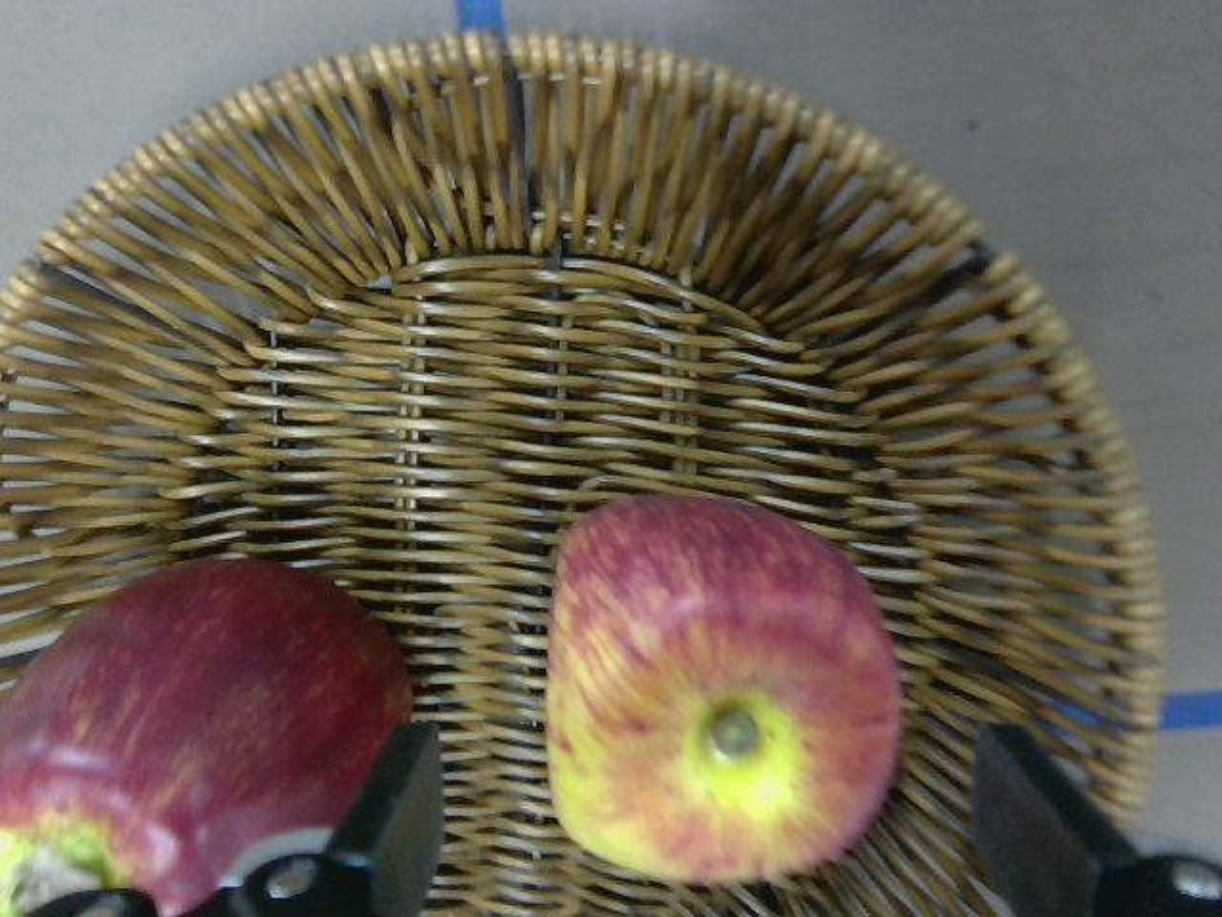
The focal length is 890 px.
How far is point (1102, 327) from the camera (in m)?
0.196
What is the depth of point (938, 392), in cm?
18.0
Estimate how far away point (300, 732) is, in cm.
15.6
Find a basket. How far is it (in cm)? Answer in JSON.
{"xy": [422, 300], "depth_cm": 19.5}
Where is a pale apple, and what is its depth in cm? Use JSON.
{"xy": [722, 669], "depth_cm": 14.1}
